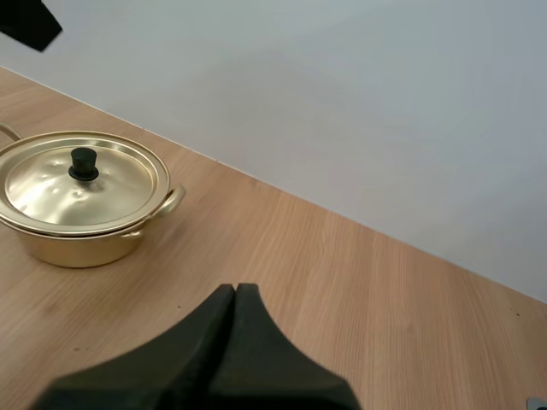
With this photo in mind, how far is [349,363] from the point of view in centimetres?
35.6

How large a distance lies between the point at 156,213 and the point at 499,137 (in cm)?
42.2

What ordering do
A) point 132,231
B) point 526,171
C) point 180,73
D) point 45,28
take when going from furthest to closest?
point 180,73 → point 526,171 → point 132,231 → point 45,28

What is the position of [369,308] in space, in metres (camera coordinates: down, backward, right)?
(0.128, -0.421, 0.120)

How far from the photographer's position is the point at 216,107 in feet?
1.646

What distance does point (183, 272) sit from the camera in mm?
380

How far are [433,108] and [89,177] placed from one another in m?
0.412

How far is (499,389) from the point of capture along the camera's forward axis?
388 millimetres

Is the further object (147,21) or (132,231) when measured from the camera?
(147,21)

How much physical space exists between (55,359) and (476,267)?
0.575m

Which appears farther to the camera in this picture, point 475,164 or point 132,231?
point 475,164

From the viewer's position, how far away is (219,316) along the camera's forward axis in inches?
3.45

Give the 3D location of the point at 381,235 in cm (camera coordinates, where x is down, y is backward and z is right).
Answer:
(4.4, -53.9, 17.3)

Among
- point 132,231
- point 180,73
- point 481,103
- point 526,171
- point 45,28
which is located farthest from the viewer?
point 180,73

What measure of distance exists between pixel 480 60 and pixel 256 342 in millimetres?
434

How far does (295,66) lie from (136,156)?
0.768 ft

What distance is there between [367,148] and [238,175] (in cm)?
20.8

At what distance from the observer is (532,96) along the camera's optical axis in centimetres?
38.2

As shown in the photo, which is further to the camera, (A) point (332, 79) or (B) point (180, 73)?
(B) point (180, 73)

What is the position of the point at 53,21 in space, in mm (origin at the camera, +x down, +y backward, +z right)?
(-130, -227, -154)

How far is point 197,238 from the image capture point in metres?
0.422

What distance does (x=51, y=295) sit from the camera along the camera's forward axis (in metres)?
0.317

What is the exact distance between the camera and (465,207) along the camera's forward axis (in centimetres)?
48.1
